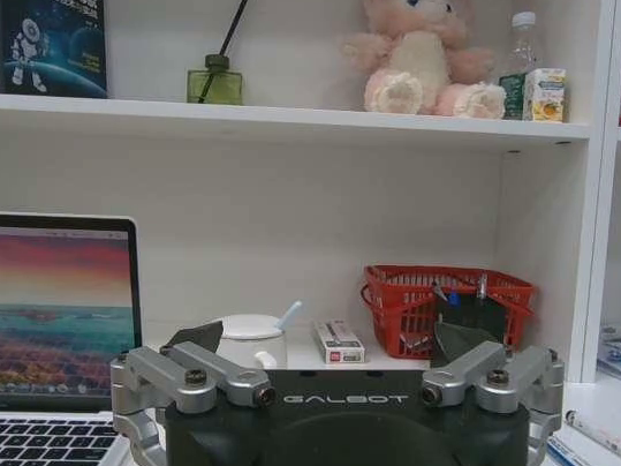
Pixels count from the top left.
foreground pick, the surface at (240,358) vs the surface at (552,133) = The surface at (240,358)
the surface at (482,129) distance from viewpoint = 22.5 inches
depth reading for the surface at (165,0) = 29.9 inches
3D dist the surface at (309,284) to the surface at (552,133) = 17.9 inches
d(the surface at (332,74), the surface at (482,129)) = 12.5 inches
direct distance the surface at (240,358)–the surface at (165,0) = 24.8 inches
